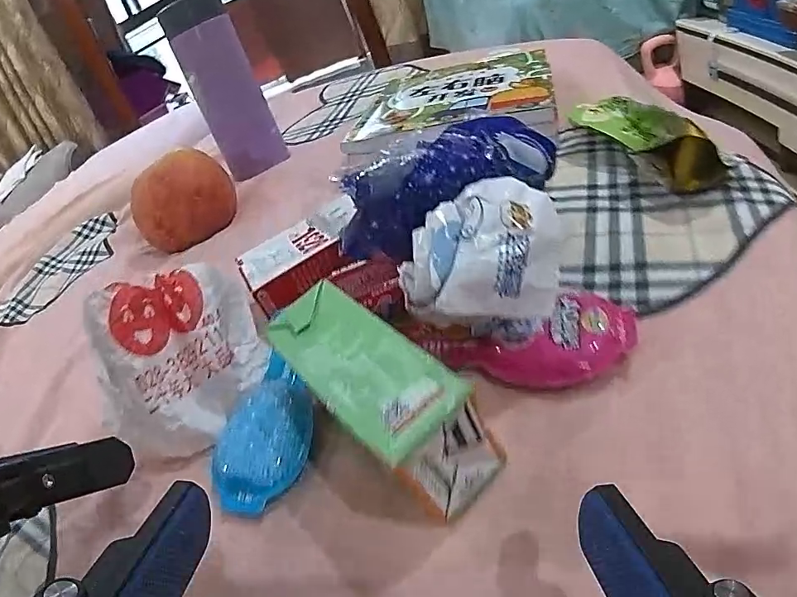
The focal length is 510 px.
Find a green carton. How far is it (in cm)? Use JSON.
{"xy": [377, 381], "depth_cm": 15.4}
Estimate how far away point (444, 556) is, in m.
0.151
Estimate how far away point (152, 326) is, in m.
0.211
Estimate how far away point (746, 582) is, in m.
0.107
